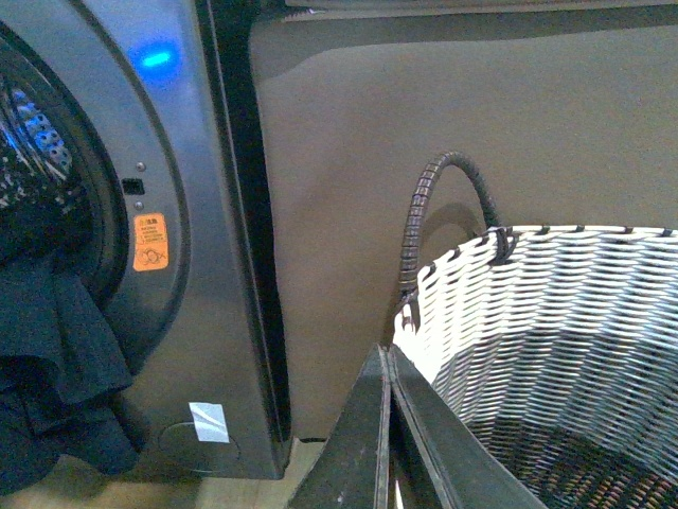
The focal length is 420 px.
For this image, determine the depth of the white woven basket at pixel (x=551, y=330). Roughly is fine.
44 cm
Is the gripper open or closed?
It looks closed.
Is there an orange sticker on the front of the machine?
Yes, there is an orange sticker on the front of the machine.
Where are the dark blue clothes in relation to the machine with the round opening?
The clothes are hanging out of the machine's round opening.
